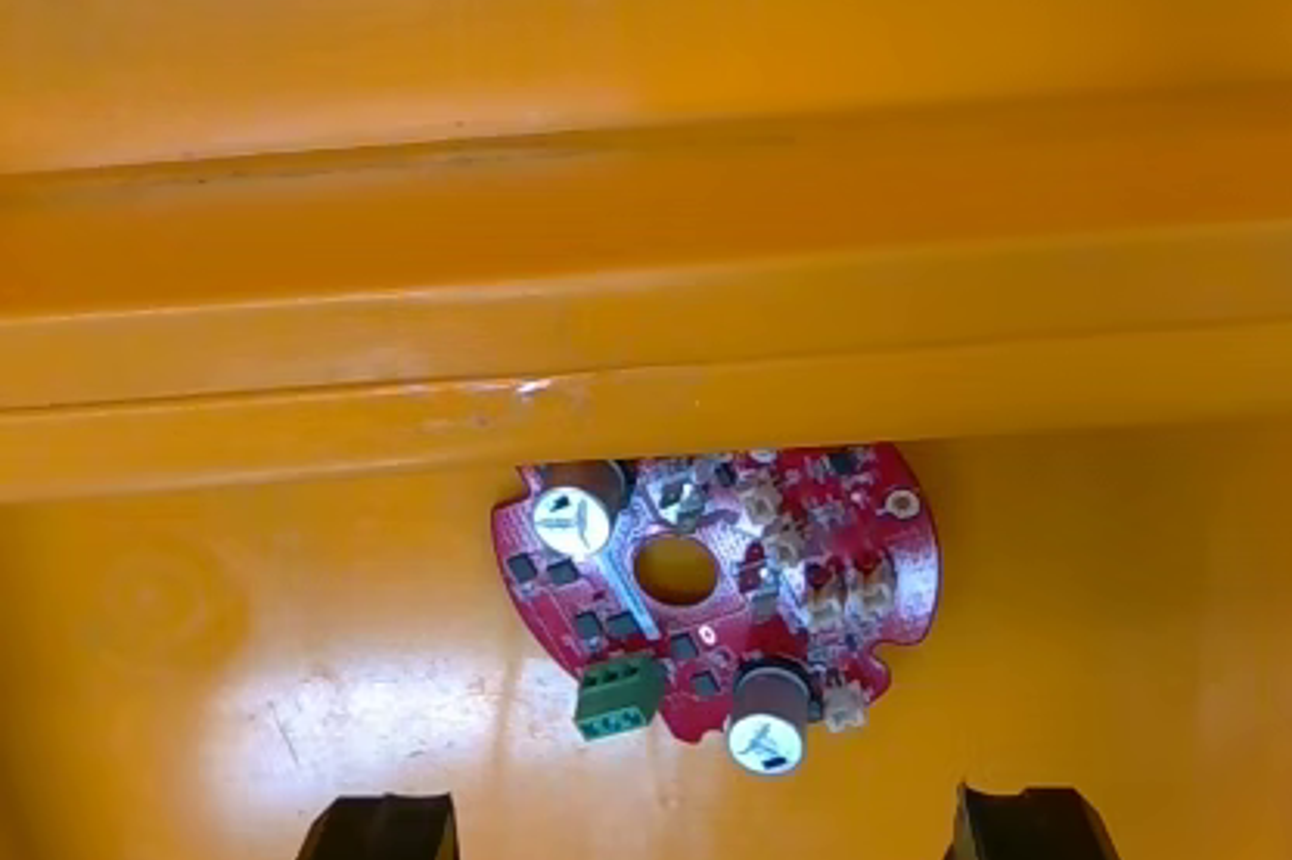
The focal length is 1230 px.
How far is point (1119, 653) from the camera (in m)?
0.268
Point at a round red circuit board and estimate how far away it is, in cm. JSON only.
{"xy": [715, 597], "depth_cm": 25.3}
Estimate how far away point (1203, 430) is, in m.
0.250
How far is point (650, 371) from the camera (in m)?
0.176
